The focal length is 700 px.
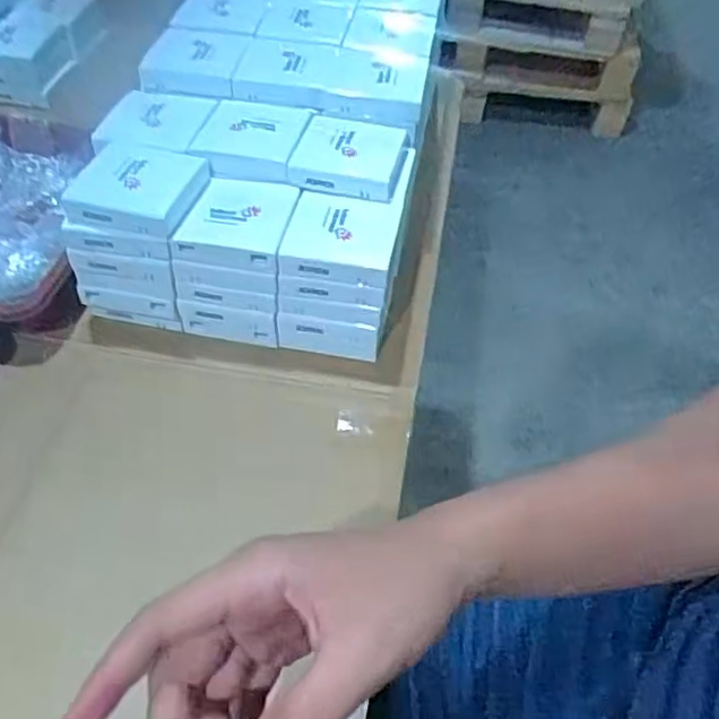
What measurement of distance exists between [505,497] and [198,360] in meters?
0.347

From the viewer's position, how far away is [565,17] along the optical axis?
181.1cm

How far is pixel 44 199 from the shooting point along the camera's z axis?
66.9 centimetres

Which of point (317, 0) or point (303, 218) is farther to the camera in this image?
point (317, 0)

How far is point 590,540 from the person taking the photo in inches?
13.20

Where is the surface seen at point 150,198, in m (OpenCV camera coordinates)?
(-0.158, -0.122, 0.533)

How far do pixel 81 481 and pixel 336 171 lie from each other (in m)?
0.327

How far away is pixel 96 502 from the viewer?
0.572 metres

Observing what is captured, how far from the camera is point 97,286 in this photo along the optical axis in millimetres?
579

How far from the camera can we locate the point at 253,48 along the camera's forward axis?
643 millimetres

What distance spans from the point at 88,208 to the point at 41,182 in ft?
0.619

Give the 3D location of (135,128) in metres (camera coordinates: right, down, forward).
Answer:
(-0.184, -0.190, 0.578)

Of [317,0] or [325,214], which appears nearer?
[325,214]

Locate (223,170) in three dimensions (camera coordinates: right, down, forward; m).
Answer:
(-0.112, -0.156, 0.579)

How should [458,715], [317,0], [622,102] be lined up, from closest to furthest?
[458,715]
[317,0]
[622,102]

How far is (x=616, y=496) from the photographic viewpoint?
340 millimetres

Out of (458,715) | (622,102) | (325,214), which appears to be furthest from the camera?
(622,102)

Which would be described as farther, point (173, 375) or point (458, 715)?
point (173, 375)

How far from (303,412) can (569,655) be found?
277 mm

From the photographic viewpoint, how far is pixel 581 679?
375 millimetres

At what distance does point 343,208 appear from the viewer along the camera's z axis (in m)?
0.560

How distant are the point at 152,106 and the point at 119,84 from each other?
12.62 inches

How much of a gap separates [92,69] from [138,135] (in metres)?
0.362
